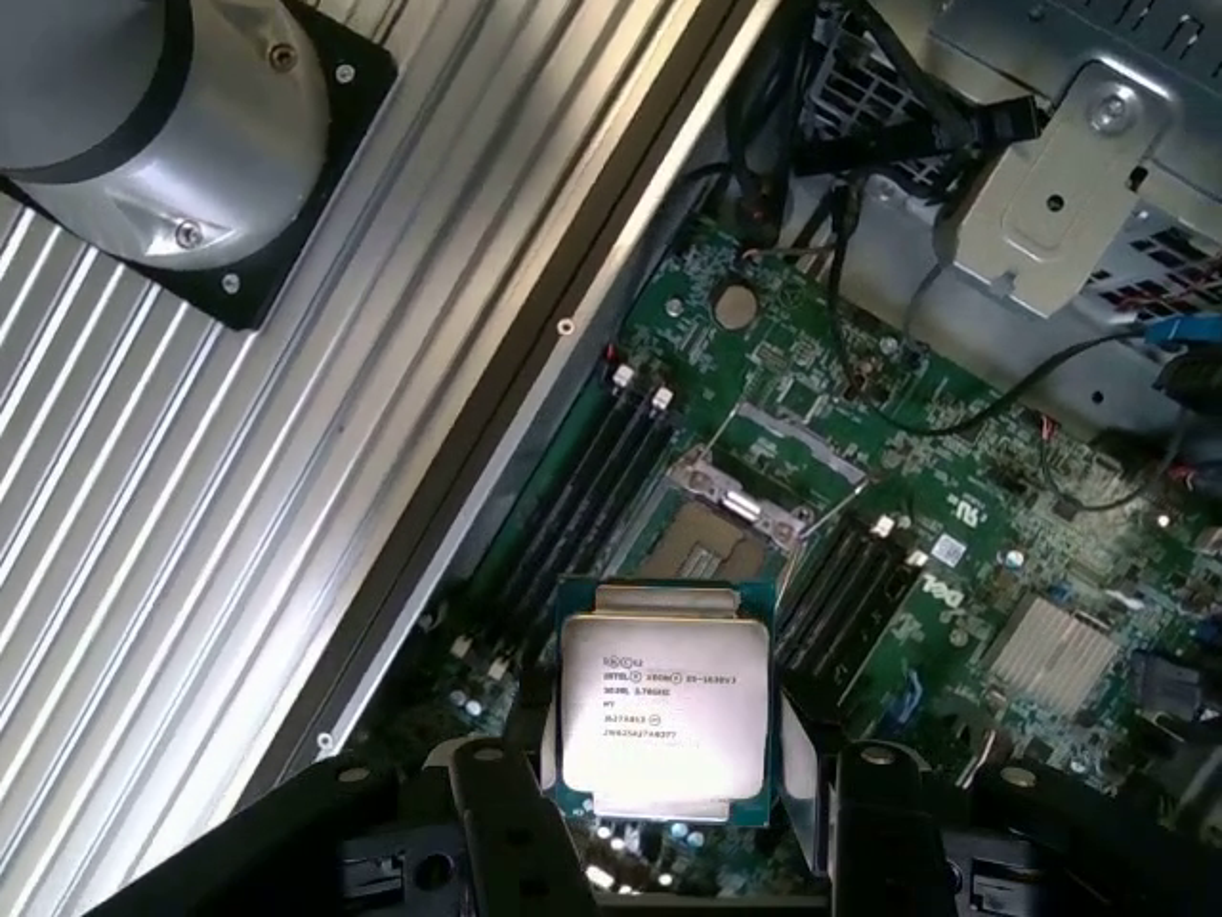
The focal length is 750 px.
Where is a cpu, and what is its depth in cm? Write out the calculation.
Position in the image: (663, 705)
Opposite edges: (657, 820), (666, 583)
Size in pixels = √((666 - 657)² + (820 - 583)²) = 237 px
Physical size ≈ 4.5 cm
Depth = focal length × physical size / size in pixels = 750 × 4.5 / 237 = 14.2 cm
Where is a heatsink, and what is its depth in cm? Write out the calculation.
Position in the image: (1051, 660)
Opposite edges: (1004, 627), (1093, 686)
Size in pixels = √((1093 - 1004)² + (686 - 627)²) = 107 px
Physical size ≈ 4.7 cm
Depth = focal length × physical size / size in pixels = 750 × 4.7 / 107 = 32.9 cm
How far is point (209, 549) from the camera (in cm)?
40.3
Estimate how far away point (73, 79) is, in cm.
26.1
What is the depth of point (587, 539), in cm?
36.3
